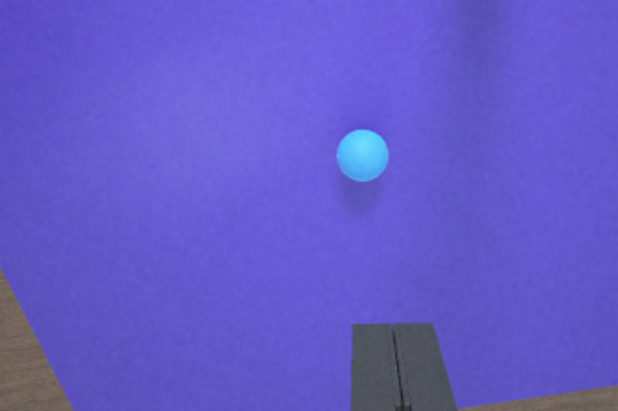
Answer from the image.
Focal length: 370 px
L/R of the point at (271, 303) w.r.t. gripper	Left
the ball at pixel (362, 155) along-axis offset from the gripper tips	21.5 centimeters
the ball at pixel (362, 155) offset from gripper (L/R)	Left: 0.9 centimeters
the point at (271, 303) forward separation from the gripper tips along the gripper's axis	26.8 centimeters
